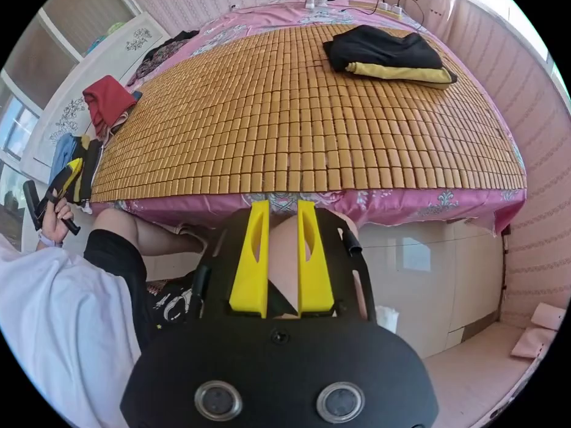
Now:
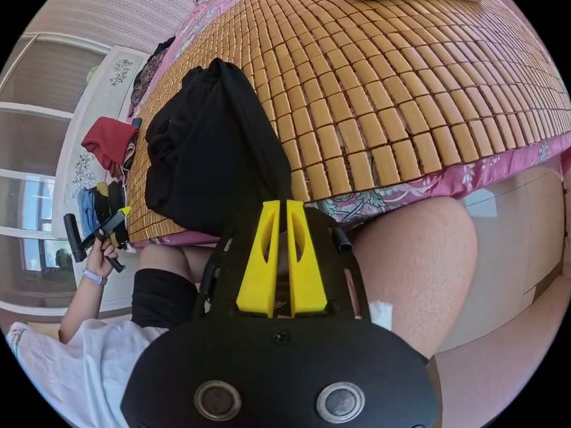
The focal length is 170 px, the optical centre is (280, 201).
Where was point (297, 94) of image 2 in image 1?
[274, 129]
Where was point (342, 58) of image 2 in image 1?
[308, 116]
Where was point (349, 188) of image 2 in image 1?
[285, 189]
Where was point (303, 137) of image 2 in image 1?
[268, 155]
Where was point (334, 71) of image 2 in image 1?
[300, 122]
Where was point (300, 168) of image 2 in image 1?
[260, 172]
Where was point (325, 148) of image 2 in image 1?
[278, 164]
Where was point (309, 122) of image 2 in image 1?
[275, 148]
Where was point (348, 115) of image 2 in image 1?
[297, 150]
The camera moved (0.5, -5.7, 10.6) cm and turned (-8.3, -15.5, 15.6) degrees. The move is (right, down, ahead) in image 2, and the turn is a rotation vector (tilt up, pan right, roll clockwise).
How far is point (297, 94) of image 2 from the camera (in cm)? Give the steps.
Same point in image 1: (274, 129)
Lens distortion: too large to triangulate
Depth by eye ~ 17.8 cm
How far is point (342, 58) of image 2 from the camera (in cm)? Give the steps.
Same point in image 1: (308, 116)
Lens distortion: too large to triangulate
Depth by eye ~ 15.0 cm
